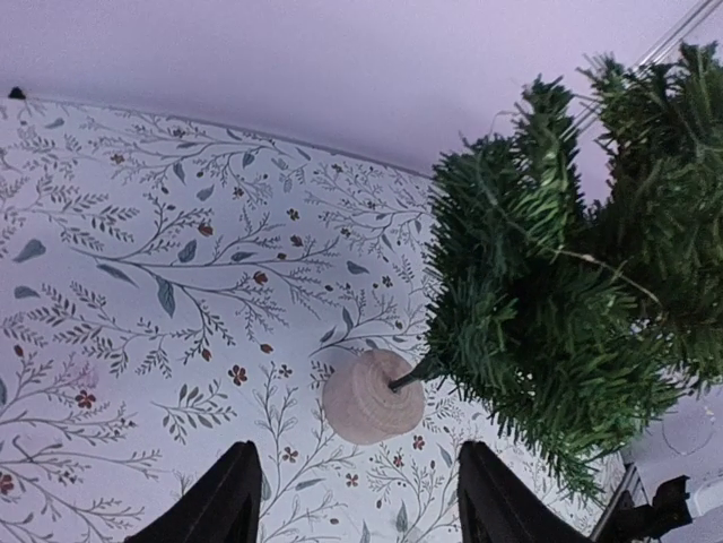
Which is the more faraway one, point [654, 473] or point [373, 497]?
point [654, 473]

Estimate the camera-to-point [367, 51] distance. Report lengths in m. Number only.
0.465

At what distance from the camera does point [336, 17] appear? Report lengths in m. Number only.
0.405

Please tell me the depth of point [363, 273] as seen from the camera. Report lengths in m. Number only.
0.466

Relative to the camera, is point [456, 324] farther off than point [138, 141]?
No.

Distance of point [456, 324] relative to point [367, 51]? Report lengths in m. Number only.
0.430

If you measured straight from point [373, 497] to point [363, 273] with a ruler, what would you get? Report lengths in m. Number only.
0.257

